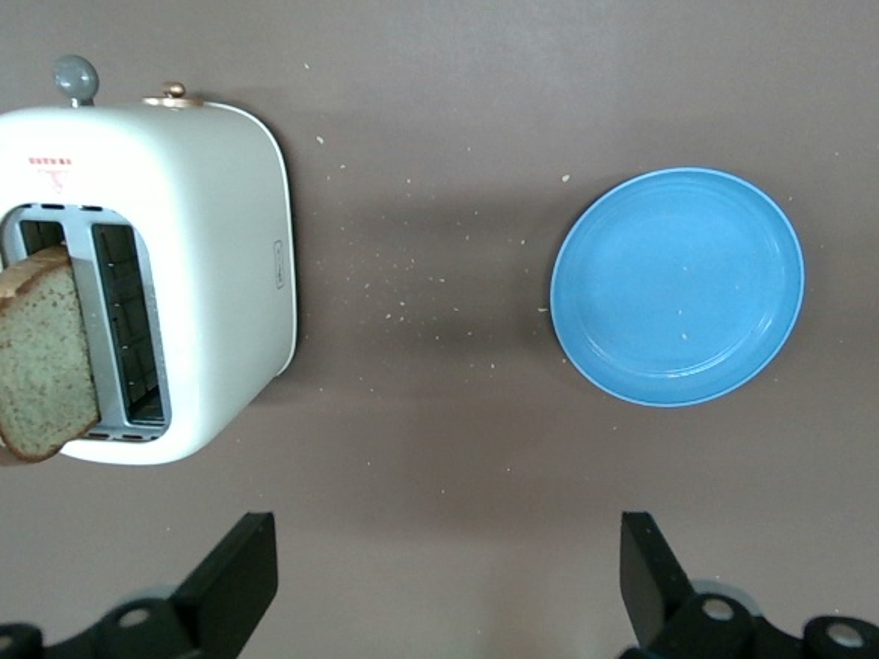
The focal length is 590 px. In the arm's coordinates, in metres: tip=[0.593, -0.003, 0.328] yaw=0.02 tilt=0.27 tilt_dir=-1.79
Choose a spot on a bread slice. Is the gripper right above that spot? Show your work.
Bread slice: pixel (49, 398)
Where the gripper would land: (501, 238)
Gap right in the picture ≈ -0.245 m
Gap up in the picture ≈ -0.042 m
Picture right, in the arm's axes = (cos(yaw), sin(yaw)) = (cos(0.02), sin(0.02)) = (1.000, 0.020)
Picture up, in the arm's axes = (-sin(yaw), cos(yaw)) = (-0.020, 1.000)
Move = gap right × picture right + gap up × picture up = -0.245 × (1.000, 0.020) + (-0.042) × (-0.020, 1.000) = (-0.244, -0.047) m
New position = tip + move = (0.593, -0.003) + (-0.244, -0.047) = (0.349, -0.050) m
Length of the move = √((-0.244)² + (-0.047)²) = 0.248 m
Lined up (within 0.02 m)? 0.248 ≥ 0.02, so no
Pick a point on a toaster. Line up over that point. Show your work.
Toaster: pixel (162, 190)
Where the gripper would land: (501, 238)
Gap right in the picture ≈ -0.179 m
Gap up in the picture ≈ 0.067 m
Picture right, in the arm's axes = (cos(yaw), sin(yaw)) = (cos(0.02), sin(0.02)) = (1.000, 0.020)
Picture up, in the arm's axes = (-sin(yaw), cos(yaw)) = (-0.020, 1.000)
Move = gap right × picture right + gap up × picture up = -0.179 × (1.000, 0.020) + 0.067 × (-0.020, 1.000) = (-0.180, 0.063) m
New position = tip + move = (0.593, -0.003) + (-0.180, 0.063) = (0.413, 0.060) m
Length of the move = √((-0.180)² + 0.063²) = 0.191 m
Lined up to begin with (within 0.02 m)? 0.191 ≥ 0.02, so no
